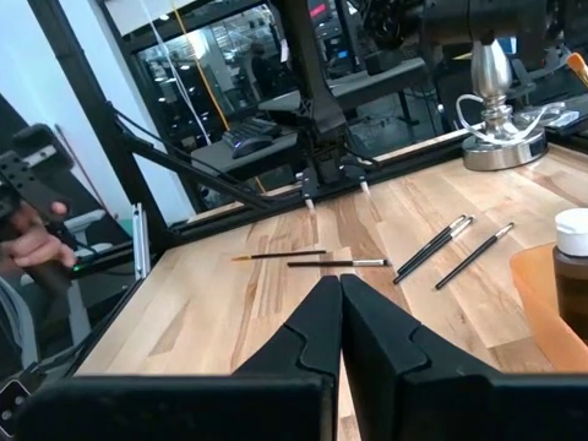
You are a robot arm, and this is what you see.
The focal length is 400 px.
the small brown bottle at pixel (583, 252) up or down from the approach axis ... Down
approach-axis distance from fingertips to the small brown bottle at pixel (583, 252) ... 5.1 inches
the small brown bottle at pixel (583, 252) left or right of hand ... Right
